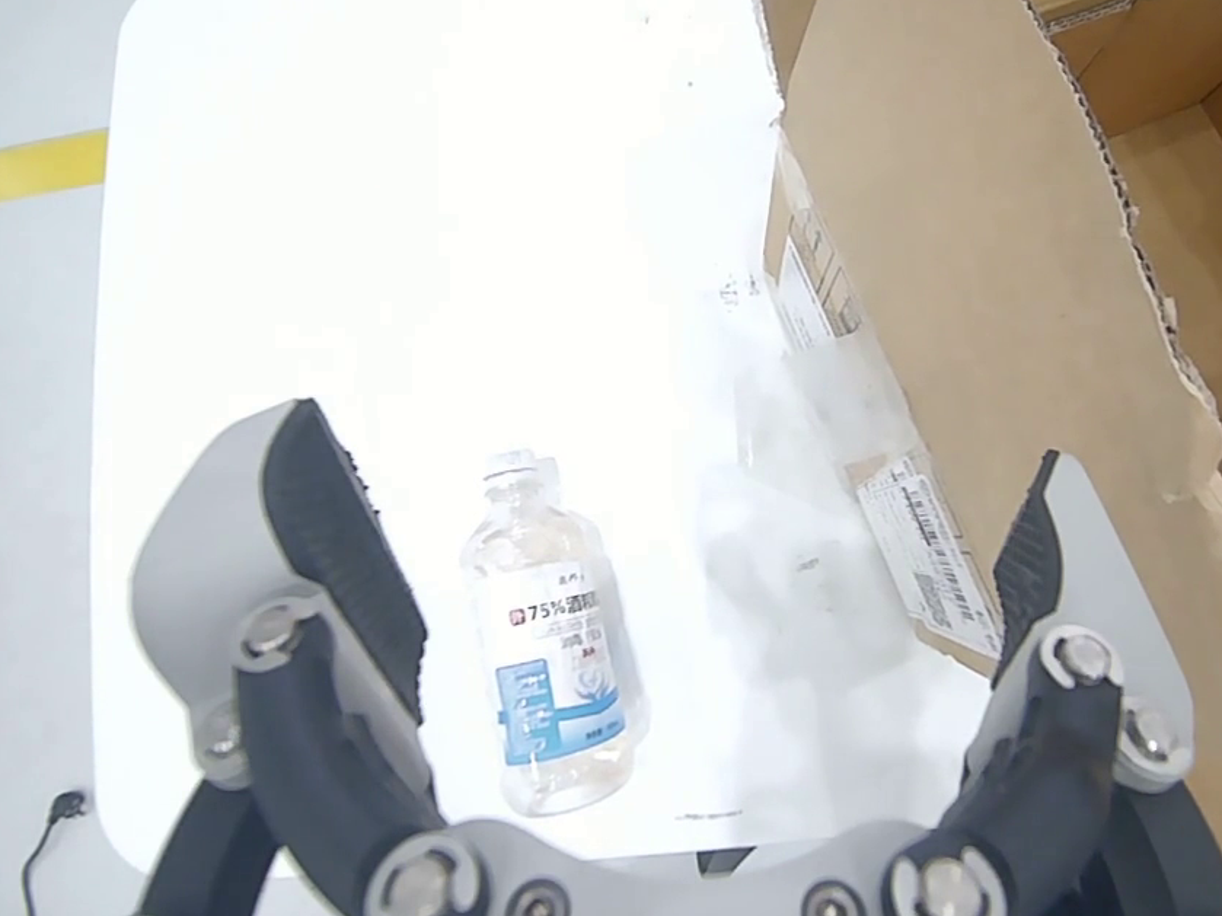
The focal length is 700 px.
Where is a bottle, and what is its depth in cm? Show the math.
Pixel: (539, 612)
Edge pixels: (510, 451), (576, 807)
Apparent size = √((576 - 510)² + (807 - 451)²) = 362 px
Physical size ≈ 17.7 cm
Distance = focal length · physical size / apparent size = 700 · 17.7 / 362 = 34.2 cm
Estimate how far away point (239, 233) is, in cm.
44.1
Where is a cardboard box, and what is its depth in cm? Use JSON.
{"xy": [1219, 169], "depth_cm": 42.5}
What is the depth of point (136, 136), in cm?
45.5
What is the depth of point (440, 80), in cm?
45.2
